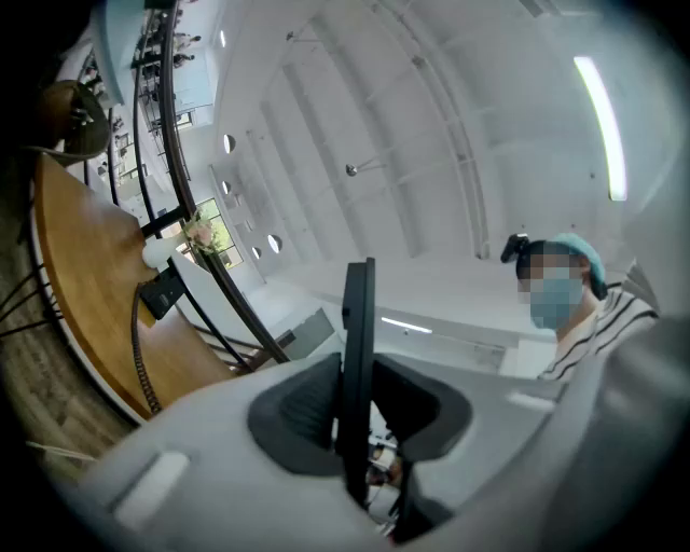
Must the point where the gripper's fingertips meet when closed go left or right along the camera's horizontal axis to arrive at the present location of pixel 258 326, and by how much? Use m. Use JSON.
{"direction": "left", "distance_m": 0.622}

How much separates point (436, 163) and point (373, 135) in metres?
1.30

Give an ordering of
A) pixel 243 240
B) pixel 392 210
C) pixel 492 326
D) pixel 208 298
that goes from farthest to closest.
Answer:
pixel 243 240, pixel 392 210, pixel 208 298, pixel 492 326

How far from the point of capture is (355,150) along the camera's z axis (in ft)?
10.07

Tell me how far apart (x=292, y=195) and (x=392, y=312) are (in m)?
4.61

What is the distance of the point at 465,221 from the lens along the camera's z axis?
233.7 cm

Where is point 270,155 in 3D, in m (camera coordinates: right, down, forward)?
(-2.591, -3.782, 4.210)

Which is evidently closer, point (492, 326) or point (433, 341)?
point (492, 326)

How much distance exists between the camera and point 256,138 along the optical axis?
4.09 metres

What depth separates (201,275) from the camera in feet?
5.88

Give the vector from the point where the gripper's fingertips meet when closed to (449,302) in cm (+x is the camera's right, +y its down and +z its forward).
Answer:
(126.6, 31.7, 181.9)

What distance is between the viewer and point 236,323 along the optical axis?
2194mm

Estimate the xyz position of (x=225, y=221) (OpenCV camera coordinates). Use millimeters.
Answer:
(-5123, -2152, 5530)

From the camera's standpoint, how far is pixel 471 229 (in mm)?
2184

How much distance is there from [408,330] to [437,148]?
3616 millimetres

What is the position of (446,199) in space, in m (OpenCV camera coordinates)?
(1.604, -1.249, 2.377)

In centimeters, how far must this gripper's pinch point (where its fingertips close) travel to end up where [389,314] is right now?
243.2

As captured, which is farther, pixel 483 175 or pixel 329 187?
pixel 329 187

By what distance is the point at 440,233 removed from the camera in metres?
2.78

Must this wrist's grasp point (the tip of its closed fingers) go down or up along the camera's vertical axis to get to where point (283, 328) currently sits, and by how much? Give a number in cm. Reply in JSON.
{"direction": "down", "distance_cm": 127.2}

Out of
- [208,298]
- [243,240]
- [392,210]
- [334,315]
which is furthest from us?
[243,240]

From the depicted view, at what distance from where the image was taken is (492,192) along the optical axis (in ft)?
5.66

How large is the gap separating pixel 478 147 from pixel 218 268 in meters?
3.09

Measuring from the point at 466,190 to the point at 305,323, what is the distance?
450.0 centimetres

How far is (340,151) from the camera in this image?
3.31m

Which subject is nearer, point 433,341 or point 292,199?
point 433,341

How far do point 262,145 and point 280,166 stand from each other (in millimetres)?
1186
